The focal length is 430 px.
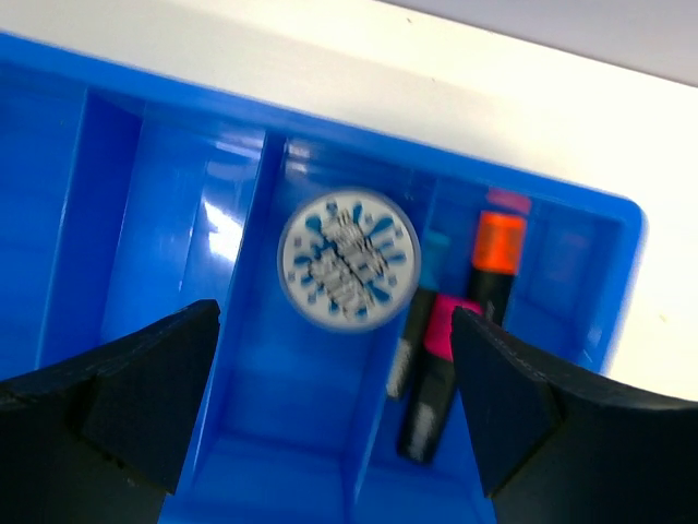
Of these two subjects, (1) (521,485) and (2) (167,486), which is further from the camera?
(2) (167,486)

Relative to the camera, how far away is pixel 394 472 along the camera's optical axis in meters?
0.268

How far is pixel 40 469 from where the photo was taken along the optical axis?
0.218 feet

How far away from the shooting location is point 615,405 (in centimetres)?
6.2

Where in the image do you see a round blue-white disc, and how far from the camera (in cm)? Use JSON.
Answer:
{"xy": [349, 258], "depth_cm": 18.7}

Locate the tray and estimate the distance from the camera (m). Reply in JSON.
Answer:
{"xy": [164, 218], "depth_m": 0.248}

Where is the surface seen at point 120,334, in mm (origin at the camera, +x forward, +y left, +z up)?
(255, 137, -41)

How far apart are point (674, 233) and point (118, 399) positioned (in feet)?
1.057

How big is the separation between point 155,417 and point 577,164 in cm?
26.9

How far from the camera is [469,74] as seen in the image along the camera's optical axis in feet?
0.837

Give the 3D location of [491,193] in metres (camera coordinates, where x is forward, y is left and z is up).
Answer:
(0.197, -0.065, 0.033)

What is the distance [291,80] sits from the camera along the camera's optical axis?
24.9cm

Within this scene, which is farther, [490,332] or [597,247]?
[597,247]

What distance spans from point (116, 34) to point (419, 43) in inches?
6.85

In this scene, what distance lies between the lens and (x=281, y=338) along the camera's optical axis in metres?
0.260

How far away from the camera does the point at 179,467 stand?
11.9 centimetres

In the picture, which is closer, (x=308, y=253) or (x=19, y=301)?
(x=308, y=253)

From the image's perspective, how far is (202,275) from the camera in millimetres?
254

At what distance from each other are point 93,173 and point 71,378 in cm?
15.9
